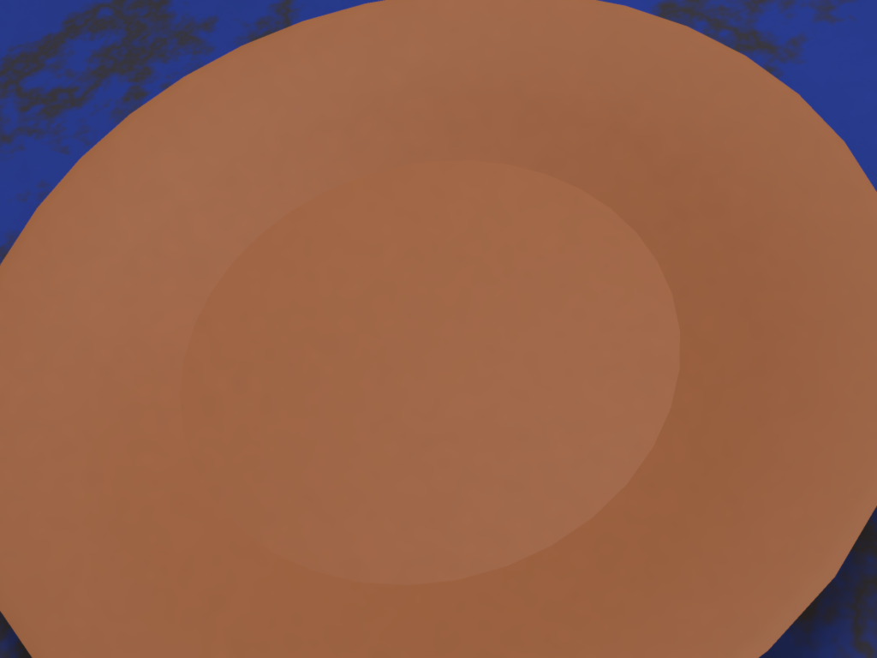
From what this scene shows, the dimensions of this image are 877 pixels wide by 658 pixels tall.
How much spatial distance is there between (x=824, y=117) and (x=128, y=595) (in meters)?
0.178

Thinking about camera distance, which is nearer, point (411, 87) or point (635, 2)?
point (411, 87)

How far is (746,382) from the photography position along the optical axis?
199 mm

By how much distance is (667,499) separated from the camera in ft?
0.625

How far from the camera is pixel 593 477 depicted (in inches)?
7.86

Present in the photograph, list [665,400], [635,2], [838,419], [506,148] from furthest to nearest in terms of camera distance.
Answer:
1. [635,2]
2. [506,148]
3. [665,400]
4. [838,419]

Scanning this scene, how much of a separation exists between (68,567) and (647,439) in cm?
10.6

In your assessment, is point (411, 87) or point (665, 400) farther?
point (411, 87)

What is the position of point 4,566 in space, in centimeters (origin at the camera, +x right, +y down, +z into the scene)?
(-7.6, 4.1, 19.0)

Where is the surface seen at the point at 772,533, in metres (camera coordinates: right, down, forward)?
(0.053, 0.033, 0.175)

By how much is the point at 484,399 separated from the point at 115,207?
96mm

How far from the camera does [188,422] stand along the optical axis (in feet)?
0.727

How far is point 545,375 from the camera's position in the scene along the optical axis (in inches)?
8.42

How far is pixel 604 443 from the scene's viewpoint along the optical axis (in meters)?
0.203

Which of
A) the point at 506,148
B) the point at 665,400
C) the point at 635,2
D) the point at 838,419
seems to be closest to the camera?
the point at 838,419

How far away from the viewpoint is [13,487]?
0.203 m

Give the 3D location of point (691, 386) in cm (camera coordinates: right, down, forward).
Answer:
(4.8, 1.1, 20.6)

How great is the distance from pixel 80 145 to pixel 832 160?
7.24 inches

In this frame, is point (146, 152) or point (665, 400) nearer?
point (665, 400)

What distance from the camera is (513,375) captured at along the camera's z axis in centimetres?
21.5

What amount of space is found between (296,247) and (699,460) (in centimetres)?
10.2

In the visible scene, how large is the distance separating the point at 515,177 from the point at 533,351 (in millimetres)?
47

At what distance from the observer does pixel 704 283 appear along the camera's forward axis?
21.7 centimetres
